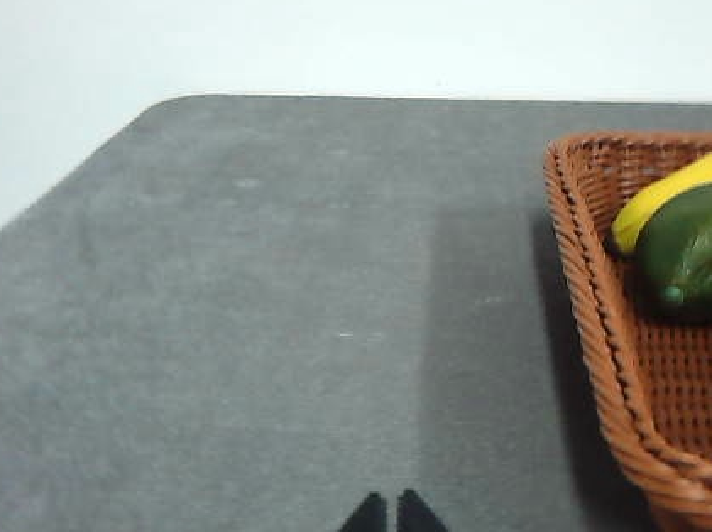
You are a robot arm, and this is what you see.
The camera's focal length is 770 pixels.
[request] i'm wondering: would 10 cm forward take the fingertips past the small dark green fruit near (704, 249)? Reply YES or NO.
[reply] NO
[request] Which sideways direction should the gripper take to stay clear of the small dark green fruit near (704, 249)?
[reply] left
